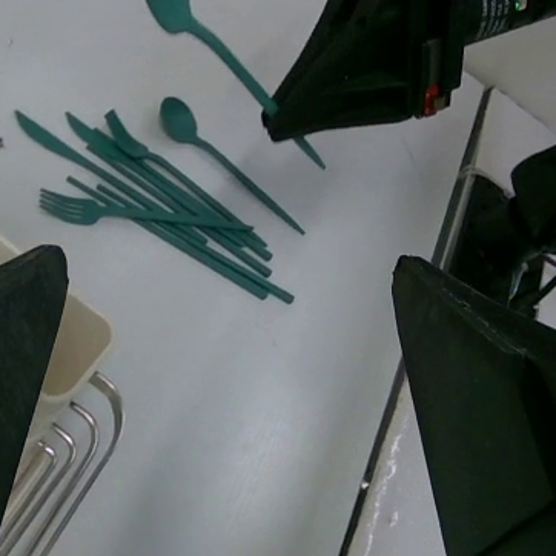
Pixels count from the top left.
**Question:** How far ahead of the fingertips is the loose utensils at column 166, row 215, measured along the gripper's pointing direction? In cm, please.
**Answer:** 22.2 cm

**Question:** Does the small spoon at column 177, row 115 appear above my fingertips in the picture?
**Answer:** yes

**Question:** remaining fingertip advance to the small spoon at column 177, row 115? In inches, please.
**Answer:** 12.9 in

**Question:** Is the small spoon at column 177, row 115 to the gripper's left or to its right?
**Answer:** left

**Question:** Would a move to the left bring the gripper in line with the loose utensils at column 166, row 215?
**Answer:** yes

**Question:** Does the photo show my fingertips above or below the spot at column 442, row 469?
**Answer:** above

